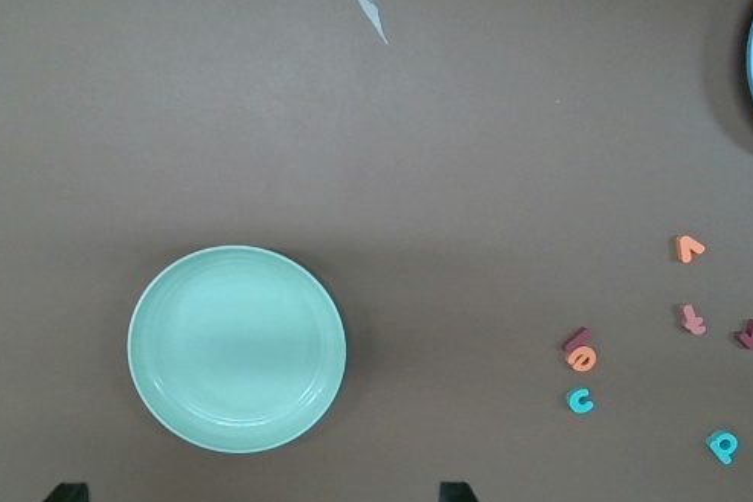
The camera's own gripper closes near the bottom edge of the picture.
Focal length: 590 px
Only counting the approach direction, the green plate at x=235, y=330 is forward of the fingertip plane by 15.2 inches.
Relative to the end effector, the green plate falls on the left.
